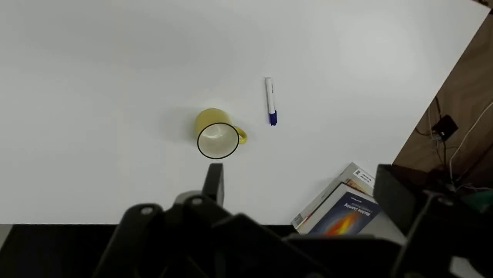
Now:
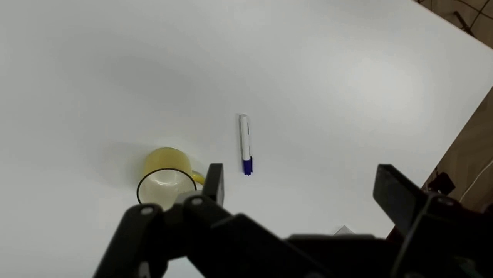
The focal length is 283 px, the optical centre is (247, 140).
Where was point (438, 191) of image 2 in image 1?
[441, 133]
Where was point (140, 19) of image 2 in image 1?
[188, 11]
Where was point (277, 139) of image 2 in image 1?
[295, 94]
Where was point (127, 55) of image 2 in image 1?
[180, 40]
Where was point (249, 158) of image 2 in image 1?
[274, 112]
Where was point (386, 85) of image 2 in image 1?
[382, 42]
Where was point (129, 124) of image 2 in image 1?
[183, 92]
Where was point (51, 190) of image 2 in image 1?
[130, 148]
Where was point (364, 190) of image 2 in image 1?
[368, 131]
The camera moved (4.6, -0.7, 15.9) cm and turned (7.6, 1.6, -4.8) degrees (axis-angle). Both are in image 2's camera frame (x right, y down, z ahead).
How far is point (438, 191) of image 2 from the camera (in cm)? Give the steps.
Match in image 1: (441, 133)
Lens distortion: small
Corrected for the turn = (441, 133) rotated by (-7.6, -1.6, 4.8) degrees = (430, 186)
Shift in x = 430 − 438 = -8 px, too small to triangulate
Depth by eye ≈ 196.8 cm
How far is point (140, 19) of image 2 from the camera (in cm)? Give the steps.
Match in image 1: (188, 11)
Lens distortion: small
Corrected for the turn = (188, 11) rotated by (-7.6, -1.6, 4.8) degrees = (192, 49)
Shift in x = 192 − 140 = 52 px
Pixels from centre = 192 − 247 = -55 px
Depth = (focal length × move right − pixels from centre × move ahead) ÷ shift = (283 × 4.6 − (-55) × 15.9) ÷ 52 = (1301.8 − (-874.5)) ÷ 52 = 2176.3 ÷ 52 = 41.9 cm
